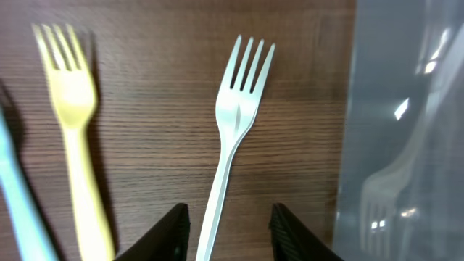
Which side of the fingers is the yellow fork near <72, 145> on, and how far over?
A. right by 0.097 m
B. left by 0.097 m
B. left by 0.097 m
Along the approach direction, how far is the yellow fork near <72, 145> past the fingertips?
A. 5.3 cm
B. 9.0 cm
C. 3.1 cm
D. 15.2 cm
A. 5.3 cm
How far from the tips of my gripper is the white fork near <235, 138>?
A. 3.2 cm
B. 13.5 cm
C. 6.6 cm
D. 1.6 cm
C. 6.6 cm
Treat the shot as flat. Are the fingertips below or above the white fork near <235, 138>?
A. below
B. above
A. below
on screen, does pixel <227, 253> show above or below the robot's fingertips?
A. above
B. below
B. below
